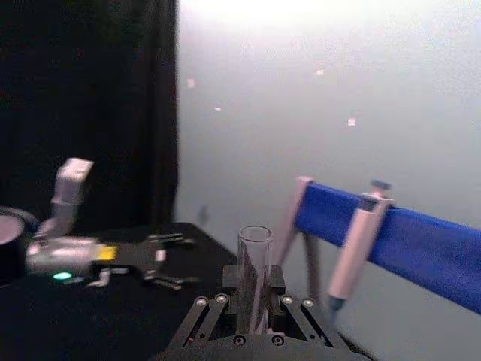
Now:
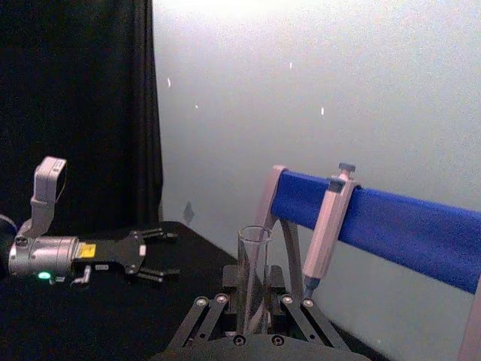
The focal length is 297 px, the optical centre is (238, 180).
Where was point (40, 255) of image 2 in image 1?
[59, 255]
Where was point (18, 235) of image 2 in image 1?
[39, 235]
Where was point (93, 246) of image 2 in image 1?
[111, 248]
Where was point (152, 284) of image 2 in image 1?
[169, 291]
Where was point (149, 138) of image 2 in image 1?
[167, 138]
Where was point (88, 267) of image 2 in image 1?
[105, 270]
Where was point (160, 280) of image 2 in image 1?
[177, 287]
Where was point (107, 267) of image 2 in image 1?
[124, 271]
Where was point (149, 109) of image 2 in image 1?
[168, 109]
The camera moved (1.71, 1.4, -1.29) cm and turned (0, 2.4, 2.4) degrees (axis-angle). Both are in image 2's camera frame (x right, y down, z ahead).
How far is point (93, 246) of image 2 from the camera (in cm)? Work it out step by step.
Same point in image 1: (111, 248)
Lens distortion: small
Corrected for the turn = (111, 248) rotated by (0, -2.4, -2.4) degrees = (99, 255)
Parallax in y = 255 - 246 = 9 px, too small to triangulate
Depth ≈ 44.1 cm
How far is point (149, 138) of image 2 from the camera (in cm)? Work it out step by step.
Same point in image 1: (167, 138)
Lens distortion: small
Corrected for the turn = (167, 138) rotated by (0, -2.4, -2.4) degrees = (152, 141)
Parallax in x = 152 - 149 = 3 px, too small to triangulate
Depth ≈ 105.7 cm
